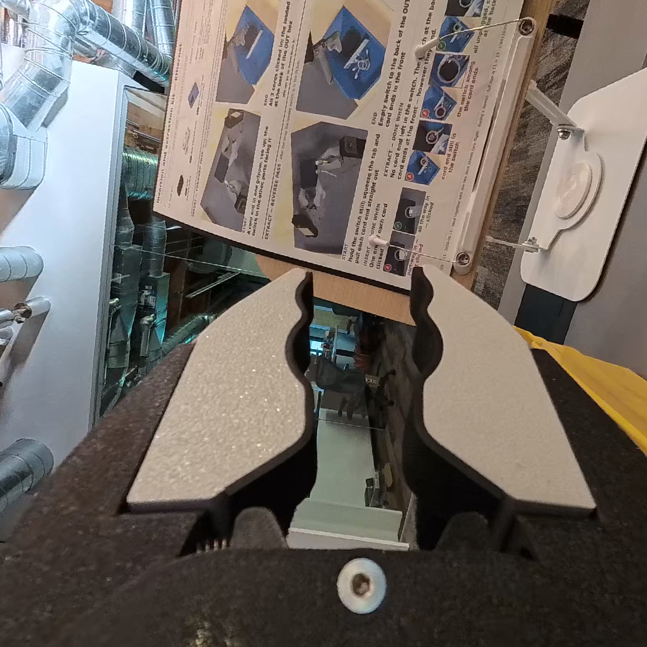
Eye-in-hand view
depth to point [595, 348]	35.4 cm
farther from camera (point [453, 371] vs point [399, 207])	point [399, 207]
nearer item, point [288, 459] vs point [475, 181]	point [288, 459]
camera range to point [114, 423]	8.0 cm
